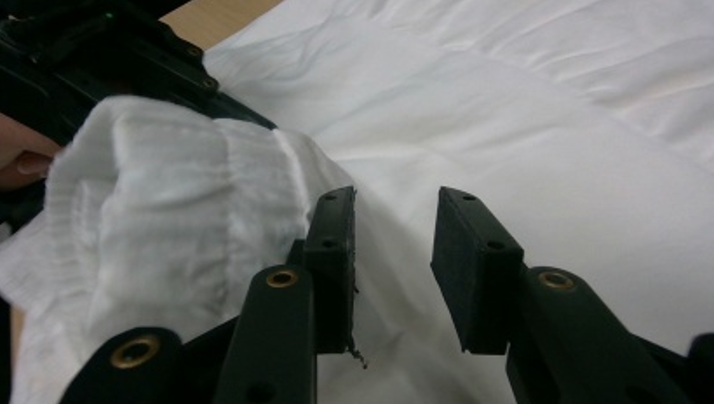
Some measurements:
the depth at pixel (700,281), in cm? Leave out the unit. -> 14.6
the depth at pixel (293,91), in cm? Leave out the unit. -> 30.8
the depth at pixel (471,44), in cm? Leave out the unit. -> 27.4
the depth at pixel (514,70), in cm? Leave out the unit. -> 24.5
